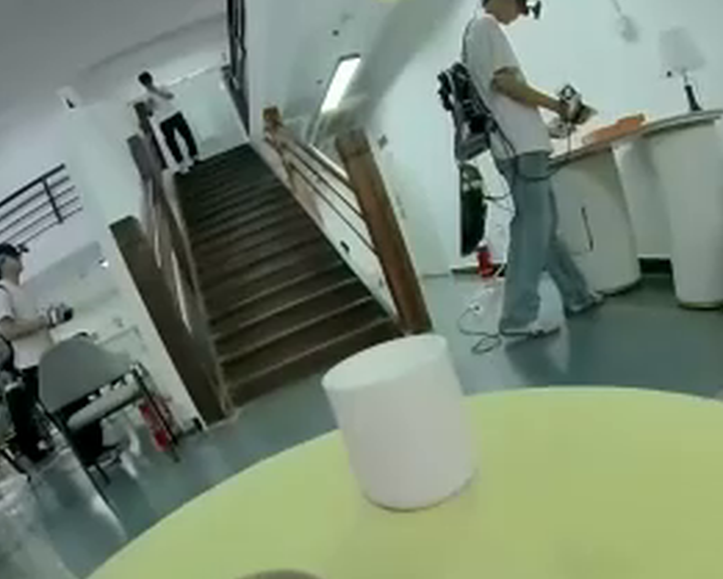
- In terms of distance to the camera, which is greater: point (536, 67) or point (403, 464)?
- Farther: point (536, 67)
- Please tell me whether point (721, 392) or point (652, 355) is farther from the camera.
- Probably point (652, 355).
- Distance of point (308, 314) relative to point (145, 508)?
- Roughly 1.78 meters in a straight line.
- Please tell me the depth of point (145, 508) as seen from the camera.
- 1.53 meters, roughly.
